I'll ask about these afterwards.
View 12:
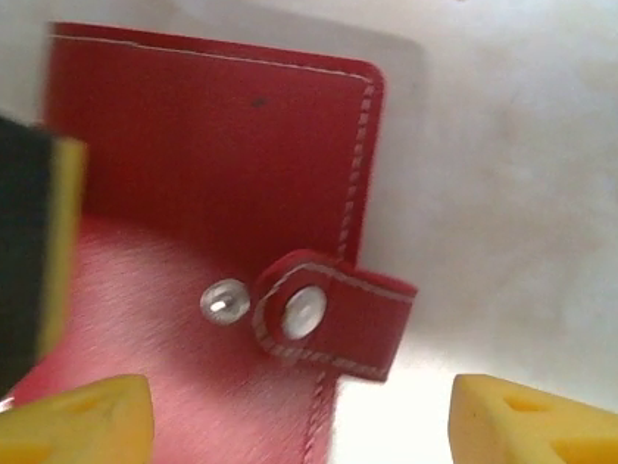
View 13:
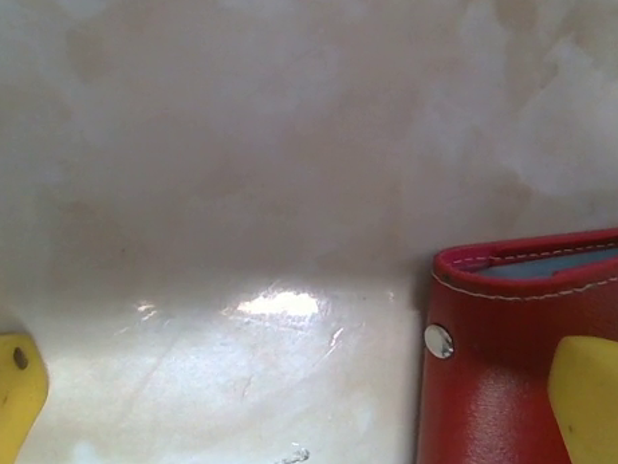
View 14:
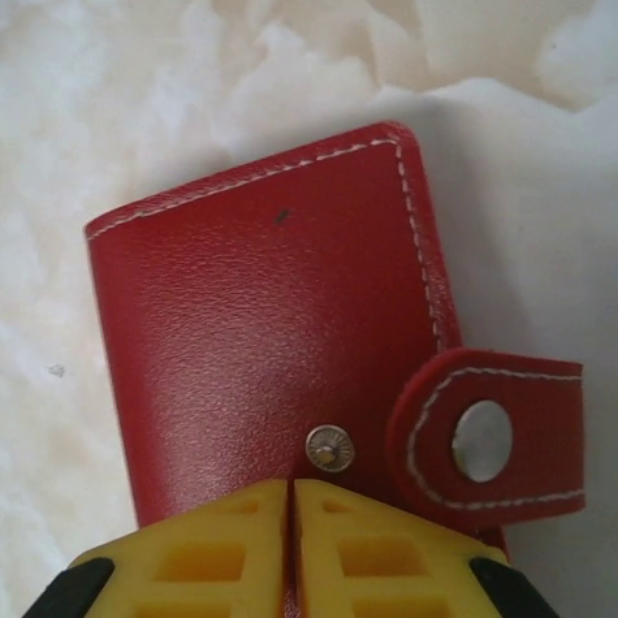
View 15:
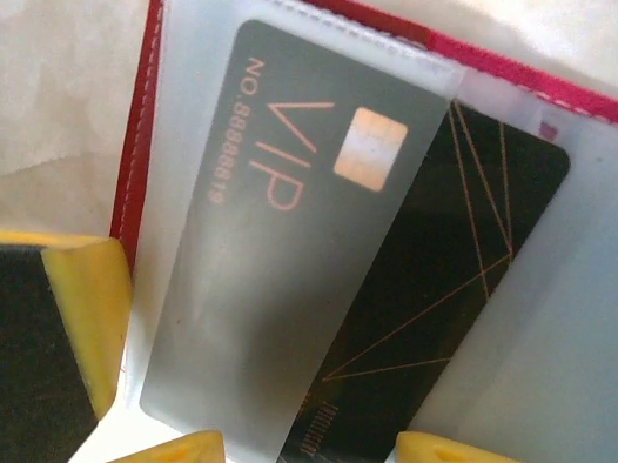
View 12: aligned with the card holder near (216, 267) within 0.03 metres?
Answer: yes
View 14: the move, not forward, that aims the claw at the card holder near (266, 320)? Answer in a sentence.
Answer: To aim the arm at the card holder near (266, 320), jog it 0.005 metres to the left and 0.031 metres up.
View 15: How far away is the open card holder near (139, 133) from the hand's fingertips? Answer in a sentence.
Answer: The open card holder near (139, 133) is located 0.073 metres from the end effector's fingertips.
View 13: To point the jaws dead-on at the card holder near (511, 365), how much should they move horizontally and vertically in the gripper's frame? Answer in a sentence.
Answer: Pointing the fingers straight at the card holder near (511, 365) calls for a shift of 0.041 metres to the right and 0.003 metres down.
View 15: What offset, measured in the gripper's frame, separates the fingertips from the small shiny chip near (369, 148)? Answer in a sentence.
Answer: Expressed in the hand's own frame, the displacement to the small shiny chip near (369, 148) is 0.009 metres to the right, 0.059 metres up and 0.006 metres forward.
